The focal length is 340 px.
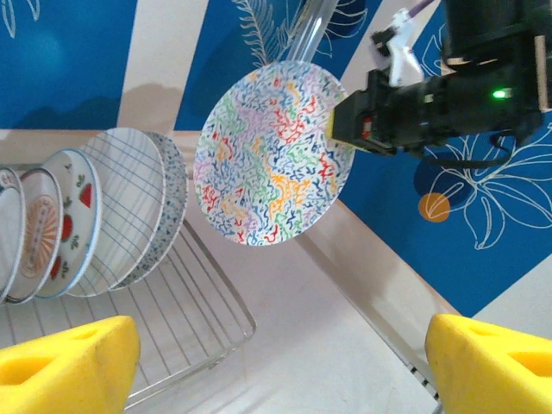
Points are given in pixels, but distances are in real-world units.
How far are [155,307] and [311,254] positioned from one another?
40.3 centimetres

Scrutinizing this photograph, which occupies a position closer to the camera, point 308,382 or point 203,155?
point 203,155

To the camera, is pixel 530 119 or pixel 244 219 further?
pixel 244 219

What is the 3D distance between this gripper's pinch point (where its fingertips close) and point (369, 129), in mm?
264

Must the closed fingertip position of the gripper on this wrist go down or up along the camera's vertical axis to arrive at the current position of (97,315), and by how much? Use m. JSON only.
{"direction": "down", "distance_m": 0.120}

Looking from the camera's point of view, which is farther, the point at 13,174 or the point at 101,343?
the point at 13,174

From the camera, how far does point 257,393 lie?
0.51 m

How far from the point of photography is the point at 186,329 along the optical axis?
528 mm

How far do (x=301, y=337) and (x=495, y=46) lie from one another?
1.740ft

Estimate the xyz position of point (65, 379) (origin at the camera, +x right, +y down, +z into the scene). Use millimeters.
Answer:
(-41, 33, 65)

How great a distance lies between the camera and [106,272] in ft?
1.49

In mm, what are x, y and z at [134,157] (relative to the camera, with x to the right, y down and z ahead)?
(-207, -72, 492)

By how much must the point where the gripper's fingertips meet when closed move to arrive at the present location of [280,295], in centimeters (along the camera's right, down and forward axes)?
(0.7, 14.3, 58.5)

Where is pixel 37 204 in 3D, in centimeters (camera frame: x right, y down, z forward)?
(-30.9, -0.2, 43.4)

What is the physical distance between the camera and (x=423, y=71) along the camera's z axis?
64.8cm

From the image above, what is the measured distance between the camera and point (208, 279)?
622 mm

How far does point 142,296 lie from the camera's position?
53.4 centimetres

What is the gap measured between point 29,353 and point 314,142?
14.88 inches

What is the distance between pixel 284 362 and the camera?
1.857 feet

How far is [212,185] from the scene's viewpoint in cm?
48.6

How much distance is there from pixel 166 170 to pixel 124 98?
0.27m

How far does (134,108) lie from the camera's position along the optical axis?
652 mm

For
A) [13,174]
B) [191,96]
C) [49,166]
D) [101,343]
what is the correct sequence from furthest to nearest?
[191,96]
[49,166]
[13,174]
[101,343]

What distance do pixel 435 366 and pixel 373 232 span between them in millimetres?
703

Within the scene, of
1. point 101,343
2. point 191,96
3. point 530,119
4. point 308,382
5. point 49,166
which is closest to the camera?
point 101,343

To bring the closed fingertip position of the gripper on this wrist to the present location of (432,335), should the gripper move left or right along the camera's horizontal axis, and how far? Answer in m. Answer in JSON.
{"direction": "right", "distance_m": 0.041}

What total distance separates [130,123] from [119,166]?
0.20m
